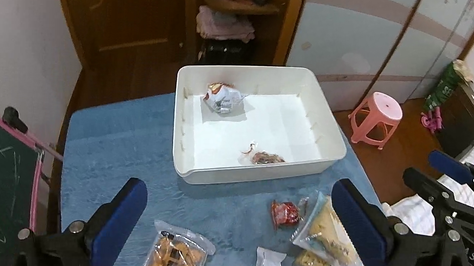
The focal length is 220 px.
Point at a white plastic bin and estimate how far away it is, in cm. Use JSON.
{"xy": [332, 147], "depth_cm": 41.6}
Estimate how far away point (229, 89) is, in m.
0.46
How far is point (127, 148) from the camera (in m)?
0.42
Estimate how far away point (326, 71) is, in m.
1.11
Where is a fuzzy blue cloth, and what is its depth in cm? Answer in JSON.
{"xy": [113, 147], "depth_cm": 41.9}
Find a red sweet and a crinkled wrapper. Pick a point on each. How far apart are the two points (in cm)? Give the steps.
Red sweet: pixel (285, 214), depth ≈ 35.4 cm
Crinkled wrapper: pixel (222, 99), depth ≈ 46.2 cm
Offset in the image plane ≈ 23.7 cm
Depth offset = 46.2 - 35.4 = 10.8 cm
Total distance = √(offset in the image plane² + depth offset²) = √(23.7² + 10.8²) = 26.0 cm
